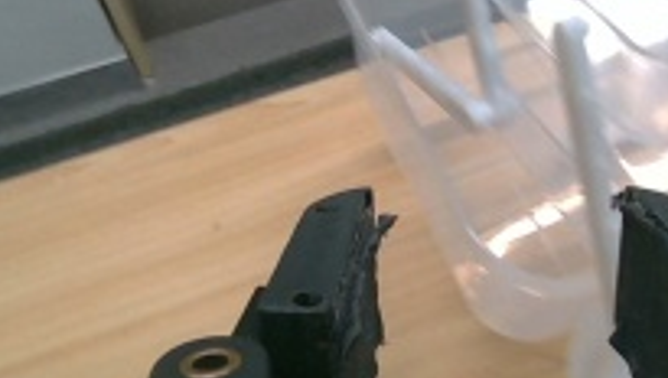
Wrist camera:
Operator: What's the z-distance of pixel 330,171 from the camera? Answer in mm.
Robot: About 413 millimeters
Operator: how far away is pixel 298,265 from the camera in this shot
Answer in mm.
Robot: About 83 millimeters
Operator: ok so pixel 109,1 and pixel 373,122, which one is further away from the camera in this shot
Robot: Pixel 109,1
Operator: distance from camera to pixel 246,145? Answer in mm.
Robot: About 438 millimeters
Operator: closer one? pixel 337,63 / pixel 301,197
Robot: Pixel 301,197
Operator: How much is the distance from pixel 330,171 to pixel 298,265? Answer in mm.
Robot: About 330 millimeters
